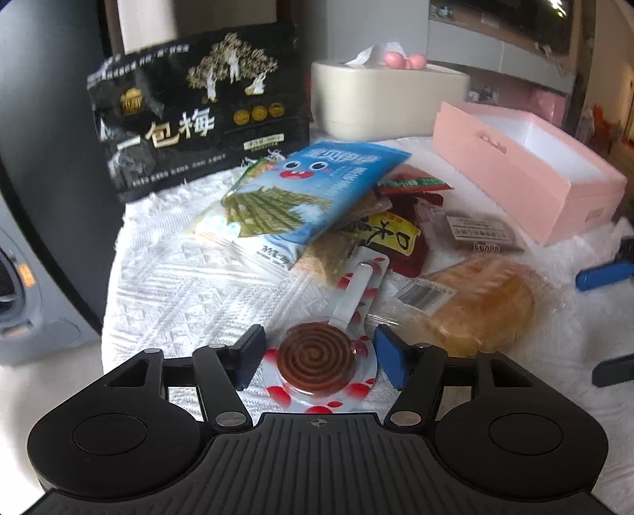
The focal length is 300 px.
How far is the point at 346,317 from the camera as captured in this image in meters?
0.156

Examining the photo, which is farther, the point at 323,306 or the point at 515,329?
the point at 323,306

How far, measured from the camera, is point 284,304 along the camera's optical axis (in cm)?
18.0

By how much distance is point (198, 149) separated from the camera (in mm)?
282

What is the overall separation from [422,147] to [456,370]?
1.087 feet

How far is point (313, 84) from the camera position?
34.4 cm

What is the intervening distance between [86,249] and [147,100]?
1.718 ft

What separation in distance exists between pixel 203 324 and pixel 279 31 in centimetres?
30.1

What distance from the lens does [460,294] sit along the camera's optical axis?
0.137 metres

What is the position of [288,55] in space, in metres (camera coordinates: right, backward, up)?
(-0.034, -0.274, 0.229)

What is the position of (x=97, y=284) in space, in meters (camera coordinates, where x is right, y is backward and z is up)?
(-0.591, -0.631, -0.063)

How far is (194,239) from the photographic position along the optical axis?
226mm

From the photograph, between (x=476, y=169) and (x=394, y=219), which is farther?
(x=476, y=169)

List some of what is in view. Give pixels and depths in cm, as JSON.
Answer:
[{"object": "wrapped bun", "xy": [480, 305], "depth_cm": 12.9}, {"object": "white textured cloth", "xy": [190, 285], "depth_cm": 19.2}, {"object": "spiral lollipop", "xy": [313, 366], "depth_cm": 12.8}, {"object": "open pink box", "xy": [527, 174], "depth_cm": 21.0}]

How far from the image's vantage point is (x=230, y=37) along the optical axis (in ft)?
0.770

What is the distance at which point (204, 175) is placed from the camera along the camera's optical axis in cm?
29.7

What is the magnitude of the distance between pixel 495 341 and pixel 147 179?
335 mm

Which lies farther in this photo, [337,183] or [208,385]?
[337,183]
